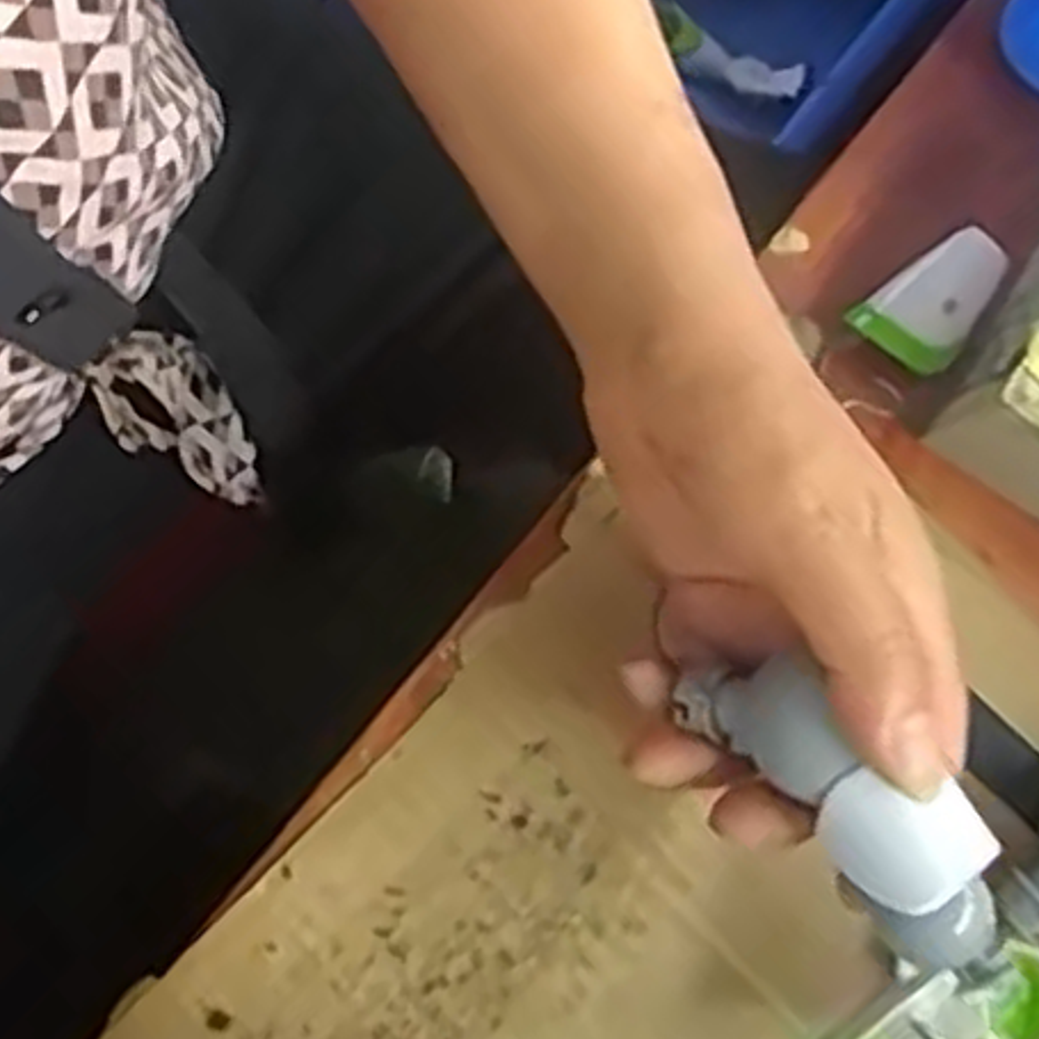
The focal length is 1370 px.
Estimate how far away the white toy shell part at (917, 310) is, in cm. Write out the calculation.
Edge pixels: (882, 353), (1006, 252)
Physical size ≈ 4.5 cm
Size in pixels = √((1006 − 882)² + (353 − 252)²) = 160 px
Depth = focal length × physical size ÷ size in pixels = 1370 × 4.5 ÷ 160 = 38.5 cm
